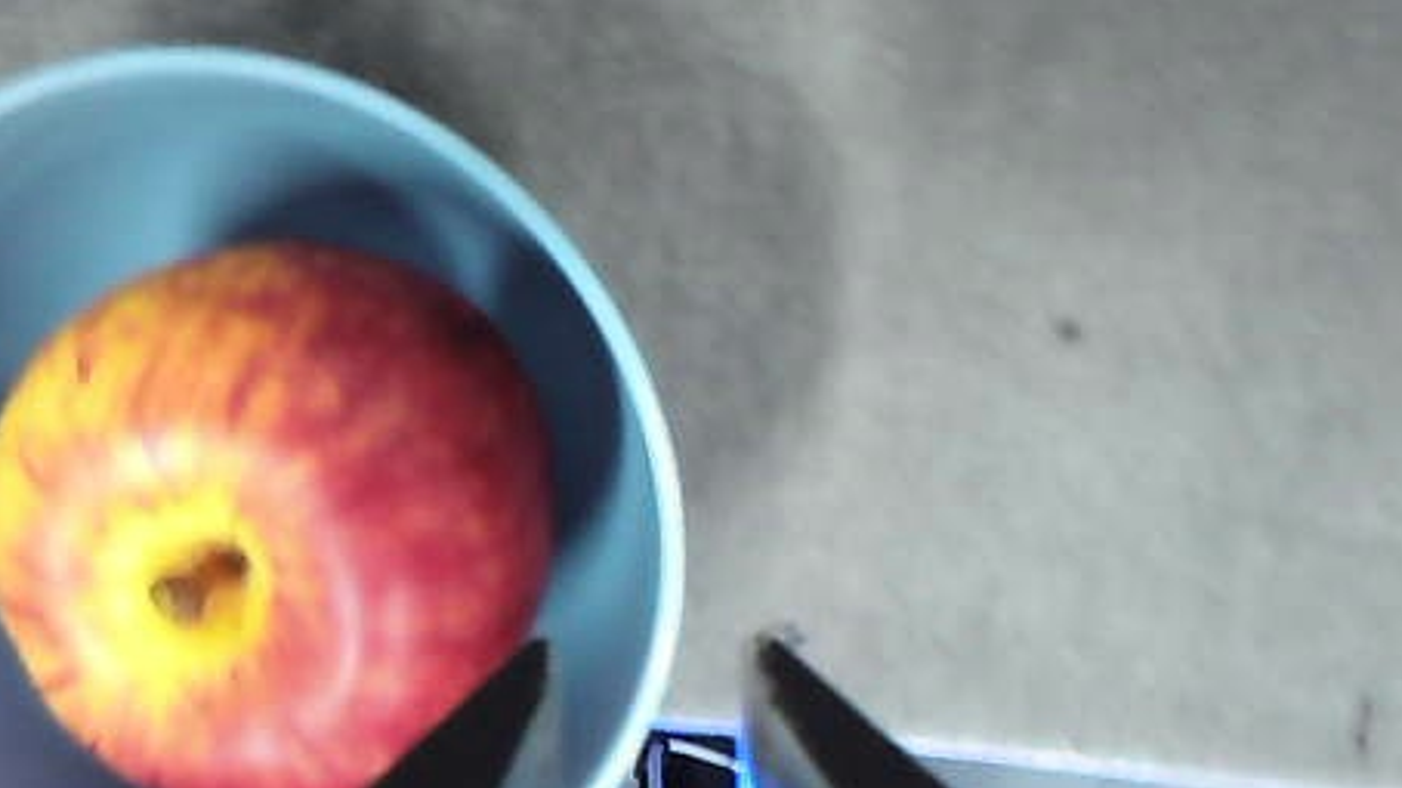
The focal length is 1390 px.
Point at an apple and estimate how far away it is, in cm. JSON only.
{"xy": [270, 492], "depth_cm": 16.5}
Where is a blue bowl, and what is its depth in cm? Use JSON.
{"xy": [103, 168], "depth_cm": 19.8}
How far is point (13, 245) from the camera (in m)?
0.201
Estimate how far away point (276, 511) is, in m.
0.166
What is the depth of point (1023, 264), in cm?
21.7
